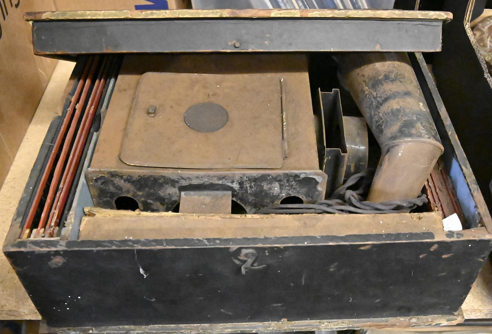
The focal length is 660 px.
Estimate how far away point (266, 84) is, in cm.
71.2
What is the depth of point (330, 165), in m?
0.68
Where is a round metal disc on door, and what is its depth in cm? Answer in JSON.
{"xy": [206, 117], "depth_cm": 67.4}
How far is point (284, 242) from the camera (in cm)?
58.6
